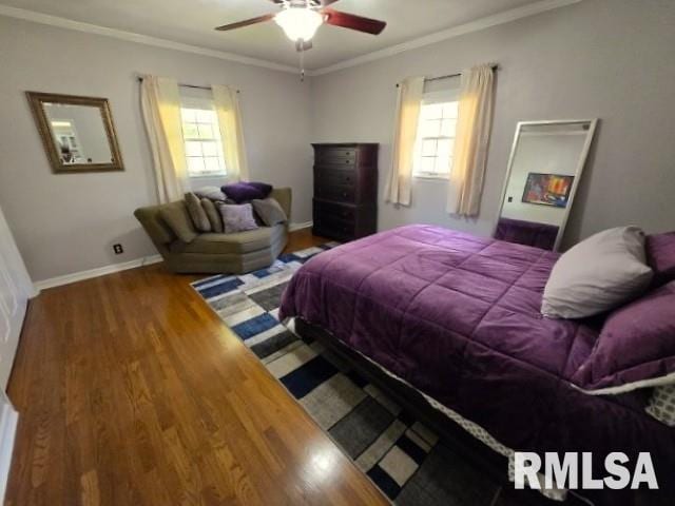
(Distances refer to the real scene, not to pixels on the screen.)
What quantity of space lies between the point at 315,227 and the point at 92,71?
3.04 metres

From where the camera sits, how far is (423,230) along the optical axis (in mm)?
2490

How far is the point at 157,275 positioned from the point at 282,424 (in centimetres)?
252

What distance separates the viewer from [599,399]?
2.87 feet

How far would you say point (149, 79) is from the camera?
10.1 feet

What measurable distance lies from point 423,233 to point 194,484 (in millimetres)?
2144

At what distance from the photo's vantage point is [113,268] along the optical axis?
10.8 feet

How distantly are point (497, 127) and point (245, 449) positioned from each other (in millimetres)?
3386

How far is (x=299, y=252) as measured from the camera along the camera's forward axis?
12.6 ft

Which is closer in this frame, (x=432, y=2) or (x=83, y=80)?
(x=432, y=2)

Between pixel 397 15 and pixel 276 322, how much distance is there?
294cm

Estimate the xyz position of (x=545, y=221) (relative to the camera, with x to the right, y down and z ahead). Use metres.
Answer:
(1.98, -0.30, 2.68)

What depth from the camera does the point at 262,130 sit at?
415 cm

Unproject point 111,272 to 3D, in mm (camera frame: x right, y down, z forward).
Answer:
(-2608, 225, 3250)

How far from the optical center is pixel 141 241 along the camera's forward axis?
3426 millimetres

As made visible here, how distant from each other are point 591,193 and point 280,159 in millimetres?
3841

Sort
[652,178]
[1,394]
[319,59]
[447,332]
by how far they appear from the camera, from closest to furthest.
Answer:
1. [447,332]
2. [1,394]
3. [652,178]
4. [319,59]

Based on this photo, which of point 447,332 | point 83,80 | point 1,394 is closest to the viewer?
point 447,332

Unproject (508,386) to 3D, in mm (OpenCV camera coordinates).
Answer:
(621, 483, 1021)

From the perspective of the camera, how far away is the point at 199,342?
2076 millimetres

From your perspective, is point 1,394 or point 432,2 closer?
point 1,394

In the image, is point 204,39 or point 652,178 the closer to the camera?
point 652,178

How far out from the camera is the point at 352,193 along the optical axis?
387 centimetres
